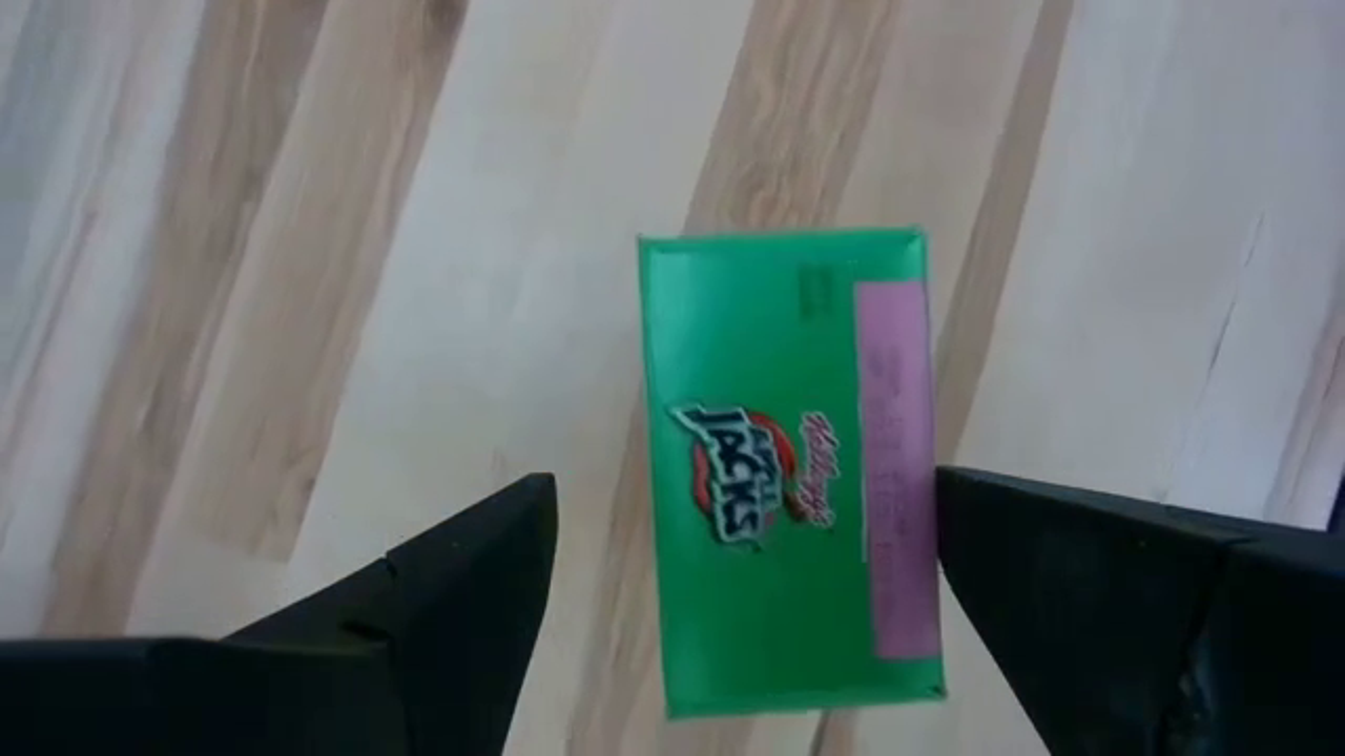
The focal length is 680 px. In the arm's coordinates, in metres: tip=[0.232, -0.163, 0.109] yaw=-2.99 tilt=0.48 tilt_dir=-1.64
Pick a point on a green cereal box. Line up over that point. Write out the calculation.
Green cereal box: pixel (789, 473)
Going straight down, the gripper lands at: (742, 503)
Error right in the image ≈ 0.004 m
Error up in the image ≈ 0.005 m
Image right, in the arm's axes = (cos(yaw), sin(yaw)) = (cos(-2.99), sin(-2.99)) = (-0.989, -0.151)
Image up, in the arm's axes = (-sin(yaw), cos(yaw)) = (0.151, -0.989)
Move = error right * image right + error up * image up = 0.004 * (-0.989, -0.151) + 0.005 * (0.151, -0.989) = (-0.003, -0.006) m
New position = tip + move = (0.232, -0.163) + (-0.003, -0.006) = (0.229, -0.169) m
Length of the move = sqrt((-0.003)^2 + (-0.006)^2) = 0.007 m
Lined up already (within 0.02 m)? 0.007 < 0.02, so yes
